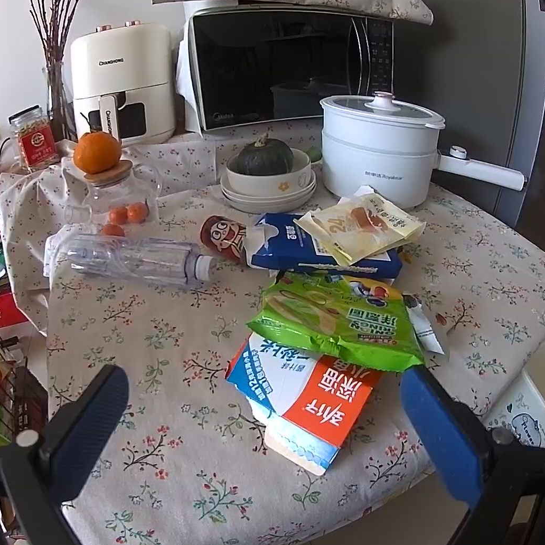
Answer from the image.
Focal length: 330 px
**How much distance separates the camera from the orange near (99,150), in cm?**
approx. 42.9 cm

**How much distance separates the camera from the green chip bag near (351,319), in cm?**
approx. 28.5 cm

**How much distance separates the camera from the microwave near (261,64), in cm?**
approx. 53.8 cm

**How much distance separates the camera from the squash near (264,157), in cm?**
approx. 51.6 cm

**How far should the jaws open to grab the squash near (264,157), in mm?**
approx. 96 mm

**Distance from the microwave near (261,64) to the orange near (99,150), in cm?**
approx. 34.9 cm

